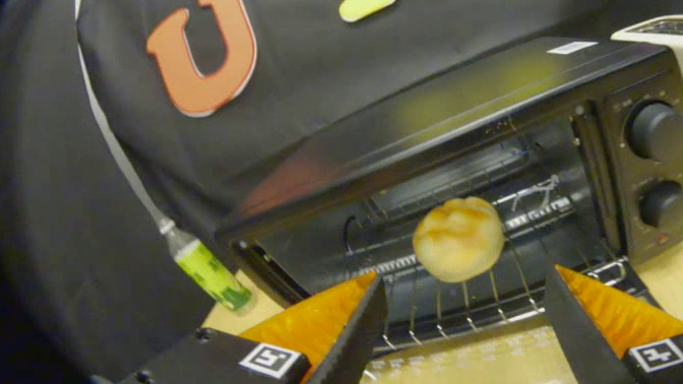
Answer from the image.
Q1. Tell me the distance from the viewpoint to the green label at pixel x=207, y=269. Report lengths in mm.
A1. 468 mm

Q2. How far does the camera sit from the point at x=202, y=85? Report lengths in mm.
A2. 636 mm

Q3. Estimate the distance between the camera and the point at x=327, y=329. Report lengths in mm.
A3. 107 mm

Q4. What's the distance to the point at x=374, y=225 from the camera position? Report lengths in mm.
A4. 390 mm

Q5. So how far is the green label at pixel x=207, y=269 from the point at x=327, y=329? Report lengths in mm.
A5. 427 mm

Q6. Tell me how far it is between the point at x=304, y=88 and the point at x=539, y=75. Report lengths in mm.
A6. 483 mm

